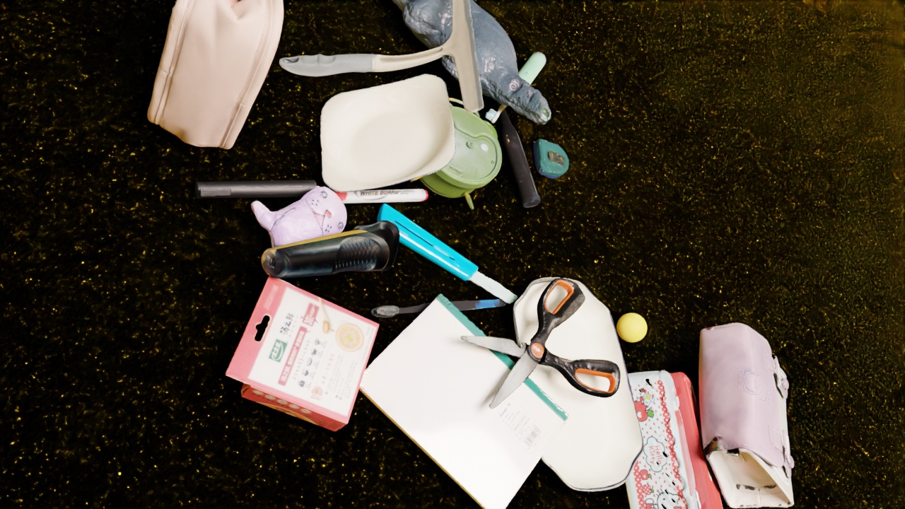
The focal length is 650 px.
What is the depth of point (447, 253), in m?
0.798
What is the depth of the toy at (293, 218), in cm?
71.6
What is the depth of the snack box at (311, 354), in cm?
65.5
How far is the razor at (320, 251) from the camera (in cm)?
69.7
